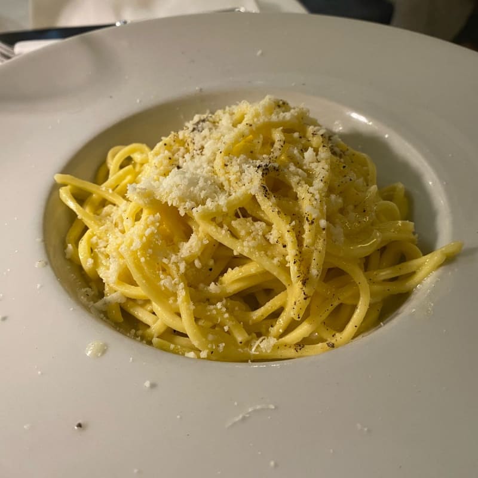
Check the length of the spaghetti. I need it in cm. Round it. 14 cm
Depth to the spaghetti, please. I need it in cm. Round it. 28 cm
